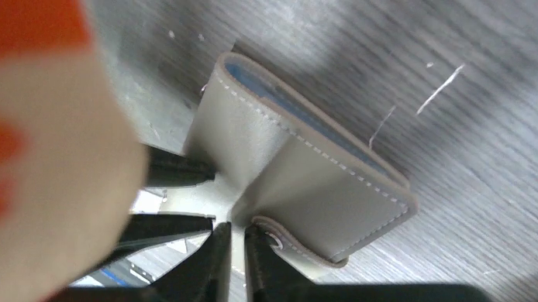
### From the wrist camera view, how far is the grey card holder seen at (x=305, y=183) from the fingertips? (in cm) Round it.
approximately 5cm

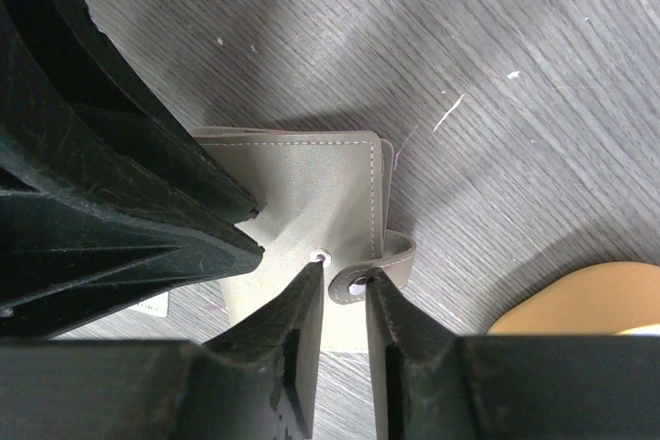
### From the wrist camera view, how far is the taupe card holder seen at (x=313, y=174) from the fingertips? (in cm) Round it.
approximately 4cm

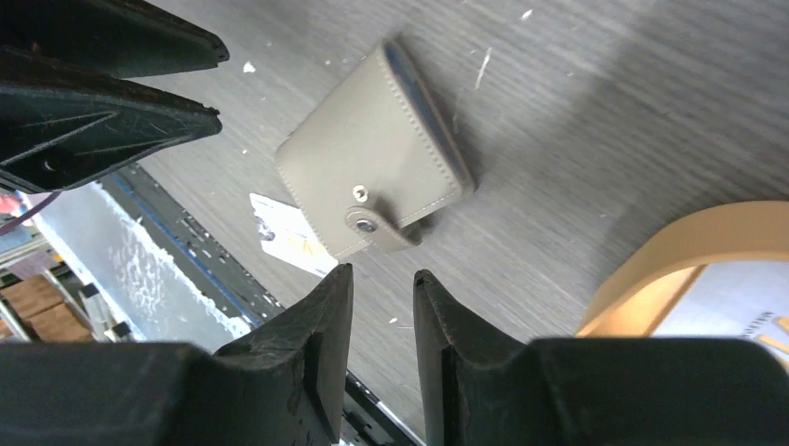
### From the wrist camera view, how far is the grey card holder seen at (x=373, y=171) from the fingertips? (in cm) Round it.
approximately 6cm

